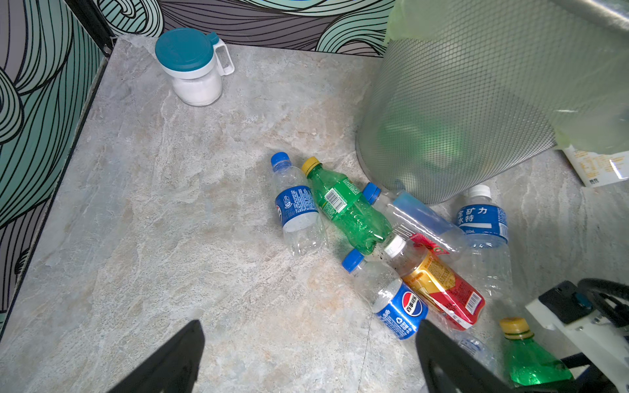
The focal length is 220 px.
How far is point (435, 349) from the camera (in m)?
0.080
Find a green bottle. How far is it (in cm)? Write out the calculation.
Location: (363, 224)
Edges: (304, 163), (378, 242)
Apparent size = sqrt((378 - 304)^2 + (242 - 163)^2) = 108 px
True size: about 15.6 cm
Distance = focal length * true size / apparent size = 220 * 15.6 / 108 = 31.8 cm
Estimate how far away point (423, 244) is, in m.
0.319
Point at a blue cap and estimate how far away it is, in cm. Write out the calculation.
Location: (184, 49)
Edges: (155, 49), (213, 49)
Apparent size = 213 - 155 = 58 px
True size: about 8.5 cm
Distance = focal length * true size / apparent size = 220 * 8.5 / 58 = 32.2 cm
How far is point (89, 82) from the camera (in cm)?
43.9
